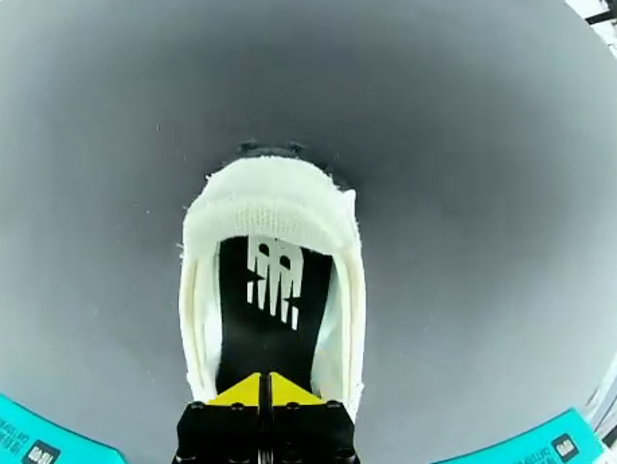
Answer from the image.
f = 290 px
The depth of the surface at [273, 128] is 17.3cm.
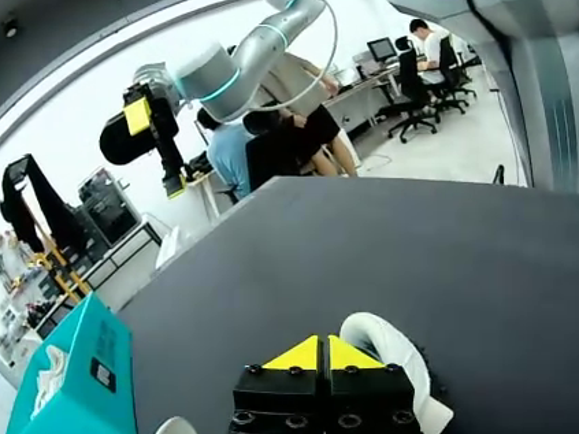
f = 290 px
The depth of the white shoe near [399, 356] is 14.6cm.
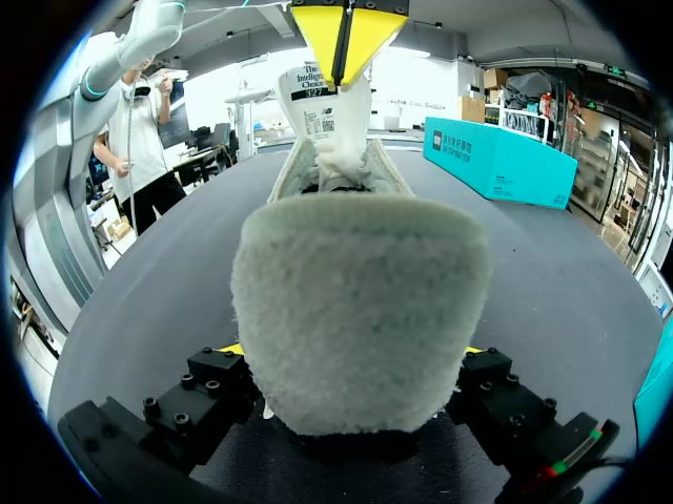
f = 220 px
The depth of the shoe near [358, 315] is 4.6cm.
